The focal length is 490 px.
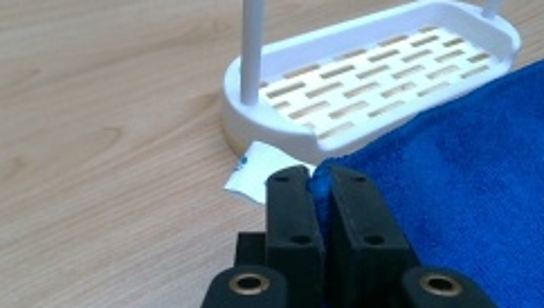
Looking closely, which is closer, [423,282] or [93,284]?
[423,282]

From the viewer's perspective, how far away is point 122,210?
0.188m

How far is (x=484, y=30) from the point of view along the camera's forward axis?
269mm

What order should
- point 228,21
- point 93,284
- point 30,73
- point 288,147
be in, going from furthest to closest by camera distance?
point 228,21 > point 30,73 > point 288,147 > point 93,284

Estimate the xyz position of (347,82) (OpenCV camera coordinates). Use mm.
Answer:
(37, -35, 241)

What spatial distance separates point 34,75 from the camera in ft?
0.807

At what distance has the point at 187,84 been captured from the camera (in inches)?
9.89

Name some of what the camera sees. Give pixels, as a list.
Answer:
- white label (255, 171)

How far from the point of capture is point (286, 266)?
7.9cm

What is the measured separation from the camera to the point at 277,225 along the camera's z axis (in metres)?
0.086

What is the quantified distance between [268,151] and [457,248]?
79 millimetres

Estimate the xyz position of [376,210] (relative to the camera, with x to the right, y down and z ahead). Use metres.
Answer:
(0.019, 0.010, 0.090)

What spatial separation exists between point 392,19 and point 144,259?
0.186m

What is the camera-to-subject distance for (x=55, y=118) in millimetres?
224

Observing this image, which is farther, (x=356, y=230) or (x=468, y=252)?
(x=468, y=252)

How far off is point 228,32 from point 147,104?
8.0cm

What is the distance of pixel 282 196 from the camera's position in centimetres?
9.9

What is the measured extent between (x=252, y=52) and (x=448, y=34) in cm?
14.6
